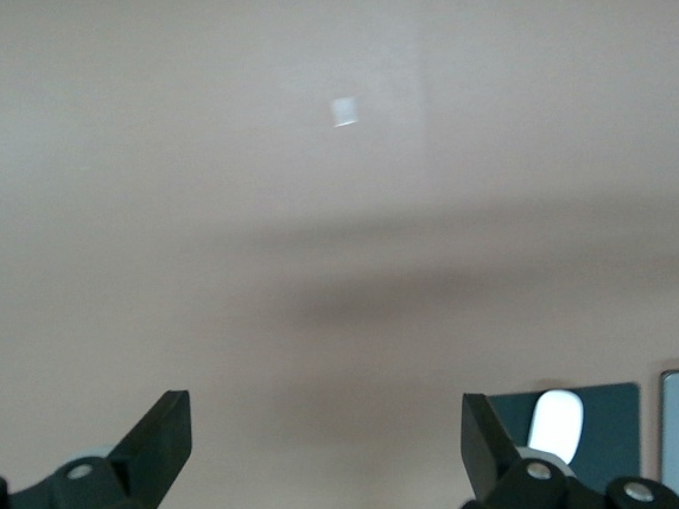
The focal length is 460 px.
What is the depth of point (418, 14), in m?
0.51
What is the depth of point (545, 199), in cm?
54.6
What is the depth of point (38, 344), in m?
0.61
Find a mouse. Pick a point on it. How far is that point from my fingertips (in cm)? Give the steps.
Where the fingertips would meet: at (327, 403), depth ≈ 16.4 cm
Mouse: at (554, 424), depth ≈ 57.9 cm
Forward = object depth - fingertip depth = 57.9 - 16.4 = 41.5 cm
Right of the fingertips ≈ 26.2 cm
Down from the fingertips ≈ 18.5 cm
Distance = √(forward² + right² + down²) = √(41.5² + 26.2² + 18.5²) = 52.4 cm
